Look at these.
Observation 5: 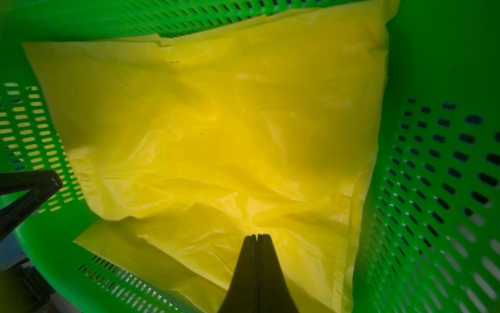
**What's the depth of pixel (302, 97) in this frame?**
The depth is 113 mm.

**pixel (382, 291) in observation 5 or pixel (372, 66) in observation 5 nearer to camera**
The closer one is pixel (372, 66) in observation 5.

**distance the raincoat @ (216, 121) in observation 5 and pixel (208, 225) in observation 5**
I'd say 92 mm.

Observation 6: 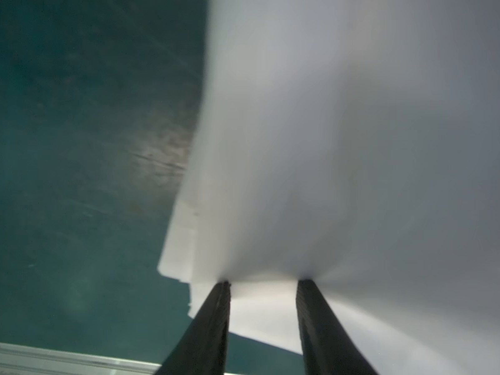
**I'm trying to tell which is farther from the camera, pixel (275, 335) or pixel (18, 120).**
Looks like pixel (275, 335).

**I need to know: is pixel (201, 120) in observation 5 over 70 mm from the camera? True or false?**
True

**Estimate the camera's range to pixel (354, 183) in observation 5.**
Pixel (354, 183) in observation 5 sits about 116 mm away.

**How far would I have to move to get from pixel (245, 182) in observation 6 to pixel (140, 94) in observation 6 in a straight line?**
About 44 mm, straight-line.

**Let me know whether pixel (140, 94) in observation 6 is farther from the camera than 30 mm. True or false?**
True

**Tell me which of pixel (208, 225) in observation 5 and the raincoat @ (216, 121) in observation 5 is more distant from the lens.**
It would be pixel (208, 225) in observation 5.

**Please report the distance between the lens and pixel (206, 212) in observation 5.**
Looks like 171 mm.

